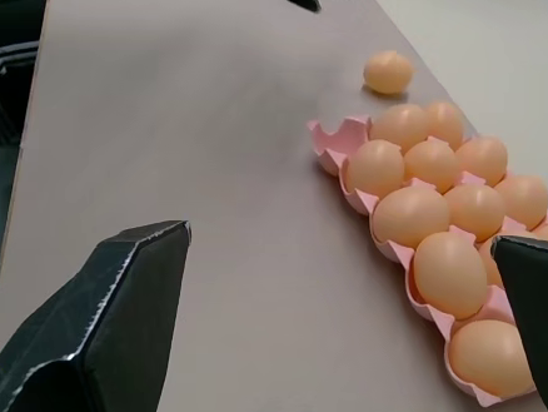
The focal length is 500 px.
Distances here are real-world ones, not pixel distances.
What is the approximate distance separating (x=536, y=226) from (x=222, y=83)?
281 mm

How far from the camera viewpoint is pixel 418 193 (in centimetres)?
29.6

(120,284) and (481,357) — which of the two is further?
(481,357)

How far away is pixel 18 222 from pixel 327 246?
0.609 feet

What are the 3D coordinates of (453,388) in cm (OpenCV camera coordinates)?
(9.8, 9.9, 26.0)

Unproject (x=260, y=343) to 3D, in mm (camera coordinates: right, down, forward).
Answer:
(-6, 72, 261)

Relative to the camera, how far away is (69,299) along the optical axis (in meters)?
0.066

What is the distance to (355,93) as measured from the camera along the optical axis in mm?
471

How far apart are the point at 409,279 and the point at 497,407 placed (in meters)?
0.082

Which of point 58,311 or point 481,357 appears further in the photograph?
point 481,357

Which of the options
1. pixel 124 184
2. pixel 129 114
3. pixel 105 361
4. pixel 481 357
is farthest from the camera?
pixel 129 114

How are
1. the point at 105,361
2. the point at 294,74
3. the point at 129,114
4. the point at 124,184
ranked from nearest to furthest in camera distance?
1. the point at 105,361
2. the point at 124,184
3. the point at 129,114
4. the point at 294,74

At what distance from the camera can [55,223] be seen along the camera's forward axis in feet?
0.985

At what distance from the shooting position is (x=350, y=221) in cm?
34.4

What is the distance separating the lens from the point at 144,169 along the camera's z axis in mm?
346

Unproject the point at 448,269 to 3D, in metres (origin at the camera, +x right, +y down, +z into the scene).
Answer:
(0.095, 0.034, 0.262)

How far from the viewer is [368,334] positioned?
10.92 inches

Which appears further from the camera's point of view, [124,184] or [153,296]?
[124,184]

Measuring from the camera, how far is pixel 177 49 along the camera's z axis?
1.549 ft

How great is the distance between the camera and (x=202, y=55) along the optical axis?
0.472 metres

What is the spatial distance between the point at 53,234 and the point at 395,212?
7.88 inches

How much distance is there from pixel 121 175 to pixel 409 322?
20.8 centimetres

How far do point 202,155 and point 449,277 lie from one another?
0.195m
